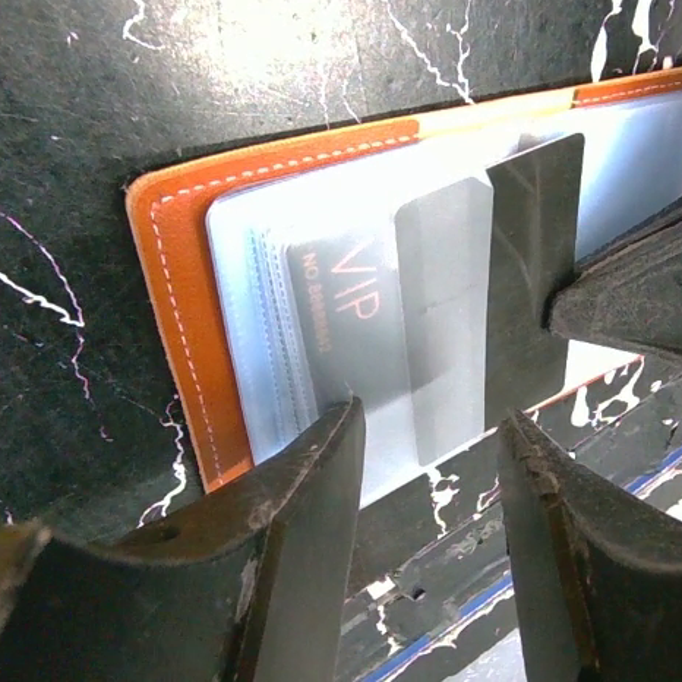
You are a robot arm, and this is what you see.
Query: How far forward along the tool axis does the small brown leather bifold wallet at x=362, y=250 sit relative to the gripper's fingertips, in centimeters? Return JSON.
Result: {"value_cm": 1.5}
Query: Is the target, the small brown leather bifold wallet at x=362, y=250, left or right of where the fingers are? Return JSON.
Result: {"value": "left"}
